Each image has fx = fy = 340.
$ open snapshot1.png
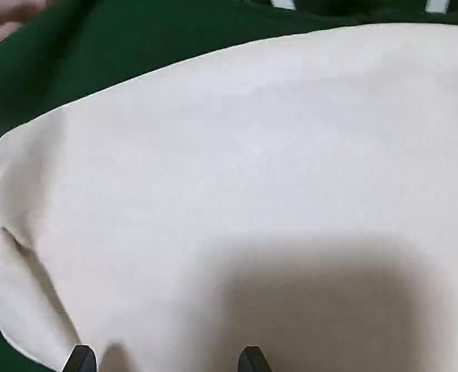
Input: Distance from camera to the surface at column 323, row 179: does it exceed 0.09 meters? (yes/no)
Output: Yes
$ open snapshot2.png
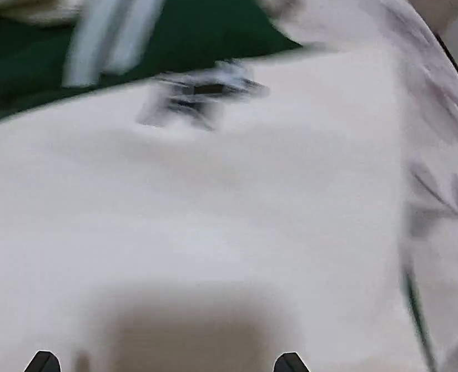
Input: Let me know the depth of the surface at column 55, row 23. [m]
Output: 0.266
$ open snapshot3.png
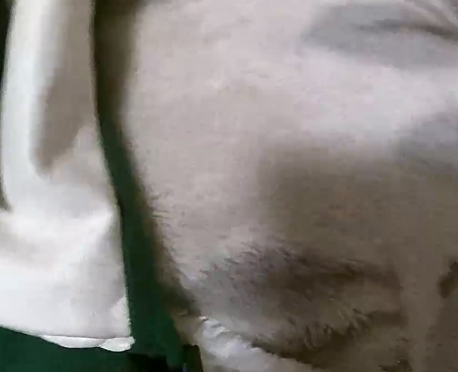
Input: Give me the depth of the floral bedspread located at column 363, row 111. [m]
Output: 0.119
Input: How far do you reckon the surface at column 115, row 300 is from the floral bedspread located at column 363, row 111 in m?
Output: 0.114
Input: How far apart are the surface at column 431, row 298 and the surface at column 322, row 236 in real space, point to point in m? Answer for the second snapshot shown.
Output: 0.136
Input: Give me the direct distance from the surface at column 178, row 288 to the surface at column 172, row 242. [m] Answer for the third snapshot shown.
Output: 0.018
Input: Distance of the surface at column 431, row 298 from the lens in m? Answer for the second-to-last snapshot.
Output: 0.262
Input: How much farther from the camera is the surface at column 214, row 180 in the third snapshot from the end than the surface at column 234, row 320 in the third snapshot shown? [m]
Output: 0.024
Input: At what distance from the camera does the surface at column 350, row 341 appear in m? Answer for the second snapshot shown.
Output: 0.212
